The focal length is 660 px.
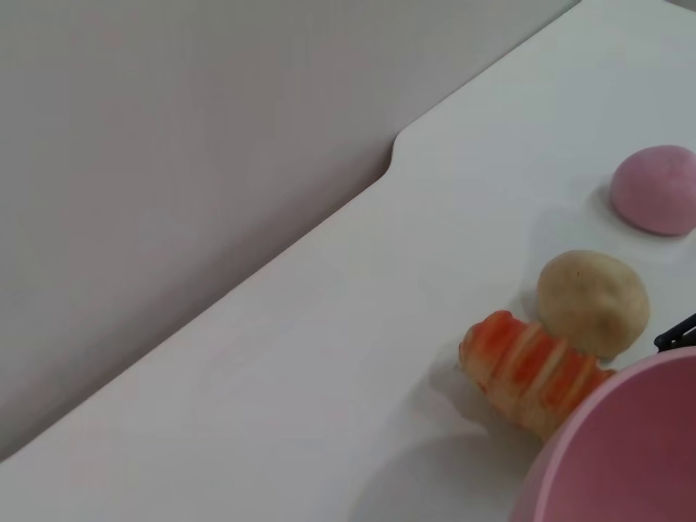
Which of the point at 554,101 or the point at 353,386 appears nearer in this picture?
the point at 353,386

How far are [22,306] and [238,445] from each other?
0.420ft

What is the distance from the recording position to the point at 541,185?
0.50m

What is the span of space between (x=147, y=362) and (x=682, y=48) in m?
0.58

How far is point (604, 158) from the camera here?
0.53m

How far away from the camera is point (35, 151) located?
11.33 inches

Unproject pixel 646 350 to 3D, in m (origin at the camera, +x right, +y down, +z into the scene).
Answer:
(0.183, 0.052, 0.401)

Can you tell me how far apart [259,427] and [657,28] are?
58.3 centimetres

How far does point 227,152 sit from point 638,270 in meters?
0.28

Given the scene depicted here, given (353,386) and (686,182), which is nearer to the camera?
(353,386)

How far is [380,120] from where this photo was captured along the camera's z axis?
0.50 meters

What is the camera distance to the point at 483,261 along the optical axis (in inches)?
17.50

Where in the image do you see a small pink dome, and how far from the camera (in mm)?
(655, 187), 448 mm

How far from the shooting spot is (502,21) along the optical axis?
58.3cm

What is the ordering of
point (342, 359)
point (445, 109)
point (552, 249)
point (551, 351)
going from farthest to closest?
1. point (445, 109)
2. point (552, 249)
3. point (342, 359)
4. point (551, 351)

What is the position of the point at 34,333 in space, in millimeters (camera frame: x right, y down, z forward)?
(-157, 36, 343)

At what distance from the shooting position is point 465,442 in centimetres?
35.4

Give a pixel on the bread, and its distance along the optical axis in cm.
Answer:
(532, 364), 32.5 cm

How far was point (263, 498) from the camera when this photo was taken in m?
0.33
